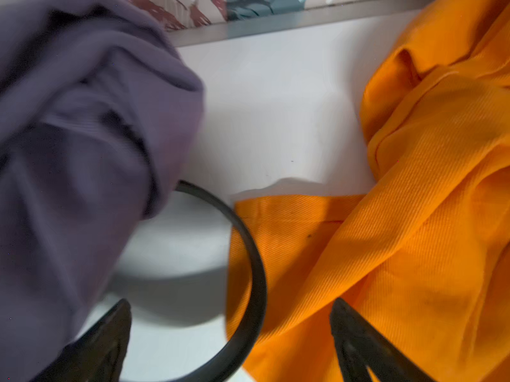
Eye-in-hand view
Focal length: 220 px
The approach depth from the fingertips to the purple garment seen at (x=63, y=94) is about 4.3 centimeters.
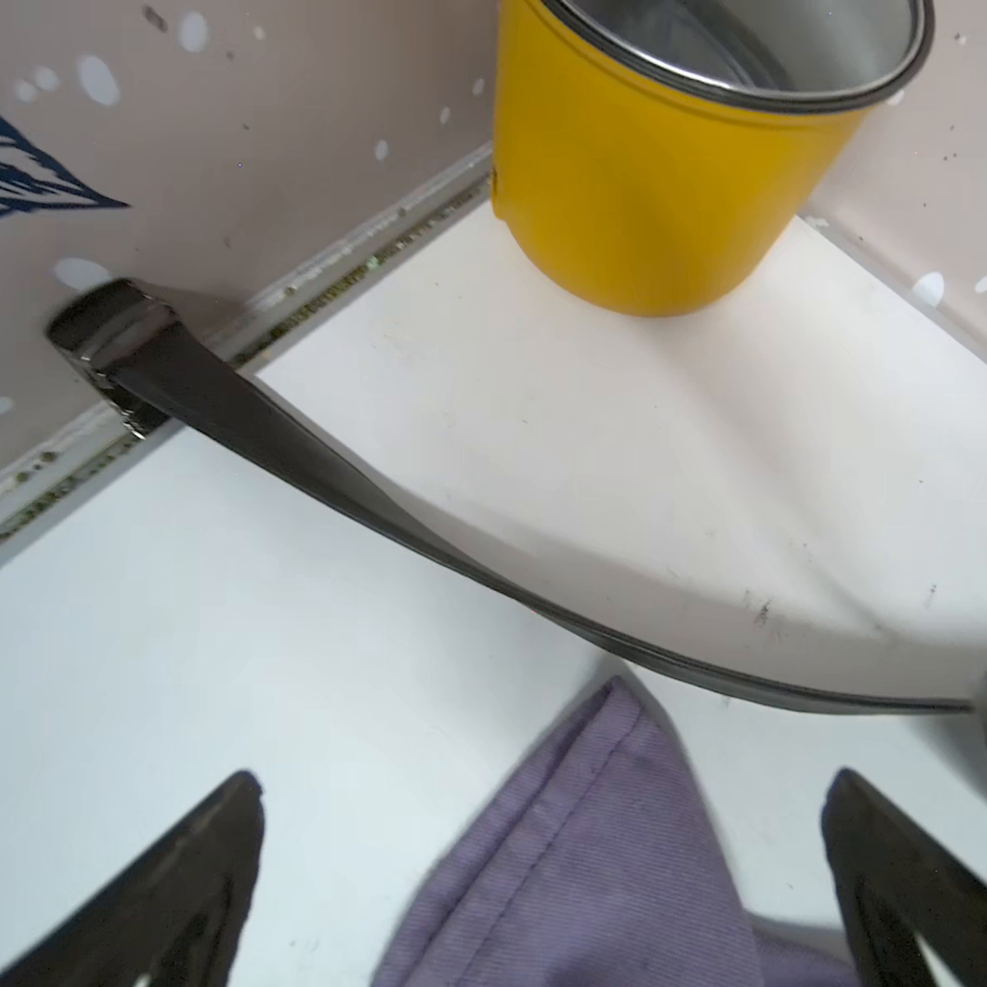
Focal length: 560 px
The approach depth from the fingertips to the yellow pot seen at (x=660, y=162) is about 17.1 centimeters.
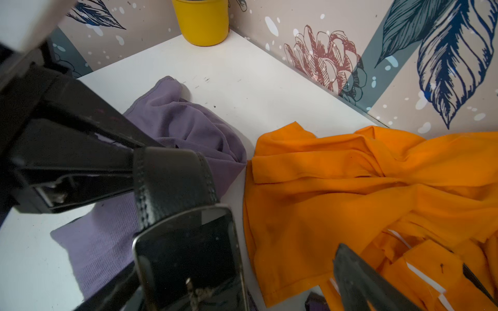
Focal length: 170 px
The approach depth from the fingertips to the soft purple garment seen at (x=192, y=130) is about 24.4 centimeters.
